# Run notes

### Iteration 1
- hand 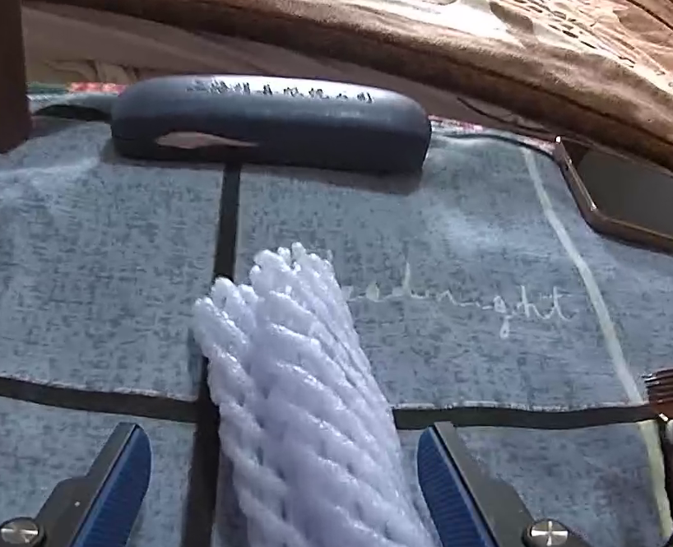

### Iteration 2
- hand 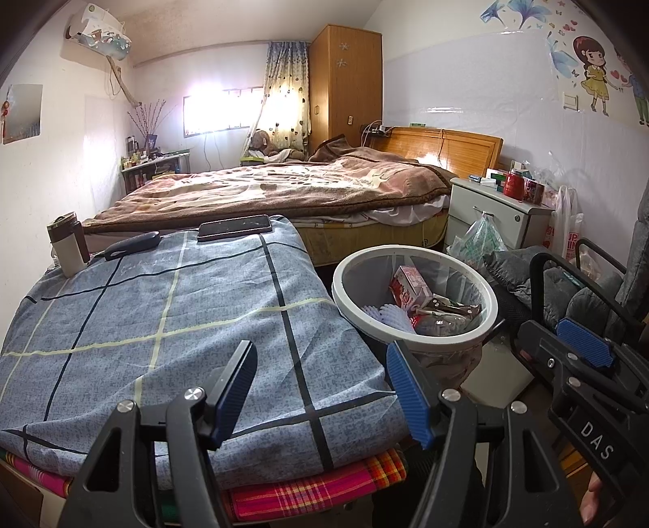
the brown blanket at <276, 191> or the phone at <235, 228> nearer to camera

the phone

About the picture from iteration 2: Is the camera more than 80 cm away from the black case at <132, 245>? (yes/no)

no

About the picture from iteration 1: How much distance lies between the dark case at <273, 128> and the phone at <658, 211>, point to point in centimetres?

22.9 cm

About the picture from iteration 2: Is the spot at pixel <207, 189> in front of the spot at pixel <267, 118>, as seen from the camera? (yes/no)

yes

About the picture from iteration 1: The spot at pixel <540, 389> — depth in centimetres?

16.0 cm

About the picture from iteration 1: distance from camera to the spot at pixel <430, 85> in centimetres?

52.5 cm

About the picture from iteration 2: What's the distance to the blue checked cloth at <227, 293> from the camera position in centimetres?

31.2 cm

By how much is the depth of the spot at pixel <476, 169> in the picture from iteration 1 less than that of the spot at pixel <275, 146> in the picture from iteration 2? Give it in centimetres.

228.1 cm

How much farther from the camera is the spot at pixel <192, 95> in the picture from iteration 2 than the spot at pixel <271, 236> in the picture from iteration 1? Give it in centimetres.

178.8 cm

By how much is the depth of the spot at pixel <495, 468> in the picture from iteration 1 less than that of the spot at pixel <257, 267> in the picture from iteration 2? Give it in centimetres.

22.8 cm

